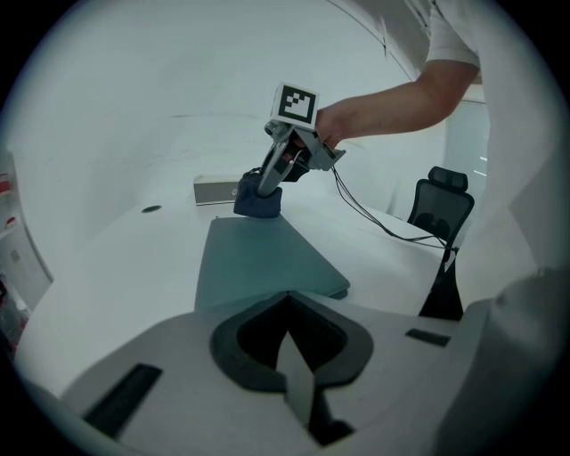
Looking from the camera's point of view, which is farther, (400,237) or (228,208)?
(228,208)

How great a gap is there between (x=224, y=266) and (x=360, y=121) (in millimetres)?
302

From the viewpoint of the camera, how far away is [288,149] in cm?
19.9

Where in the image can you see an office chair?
(443, 203)

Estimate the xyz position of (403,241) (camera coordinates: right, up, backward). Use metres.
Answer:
(0.275, -0.035, -0.252)

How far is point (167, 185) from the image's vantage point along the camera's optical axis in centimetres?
40.3

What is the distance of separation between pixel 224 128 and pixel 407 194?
1954 millimetres

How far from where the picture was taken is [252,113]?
16.85 inches

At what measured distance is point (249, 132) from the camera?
1.501ft

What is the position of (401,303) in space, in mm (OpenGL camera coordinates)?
(133, -88, -113)

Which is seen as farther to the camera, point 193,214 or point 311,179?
point 311,179

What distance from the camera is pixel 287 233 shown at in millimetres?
215

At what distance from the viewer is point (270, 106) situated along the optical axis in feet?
1.443

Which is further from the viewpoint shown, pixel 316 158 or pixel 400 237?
pixel 400 237

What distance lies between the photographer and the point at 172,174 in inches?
15.57

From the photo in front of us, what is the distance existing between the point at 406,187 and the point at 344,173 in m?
1.183

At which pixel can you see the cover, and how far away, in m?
(258, 258), 0.159 m

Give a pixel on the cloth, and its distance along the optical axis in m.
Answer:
(258, 200), 0.231 m

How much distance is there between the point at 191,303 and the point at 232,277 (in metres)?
0.050

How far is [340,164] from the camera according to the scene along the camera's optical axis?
707mm
